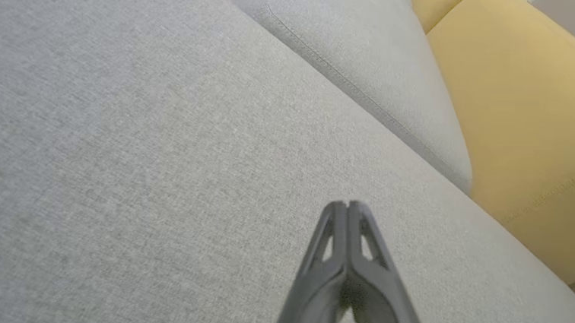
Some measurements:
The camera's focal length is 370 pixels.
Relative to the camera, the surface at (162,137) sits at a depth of twenty-two centimetres.
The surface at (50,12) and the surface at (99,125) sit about nine centimetres from each other.
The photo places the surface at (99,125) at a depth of twenty centimetres.
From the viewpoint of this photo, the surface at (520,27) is one hundred one centimetres away.
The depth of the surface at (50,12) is twenty-four centimetres.
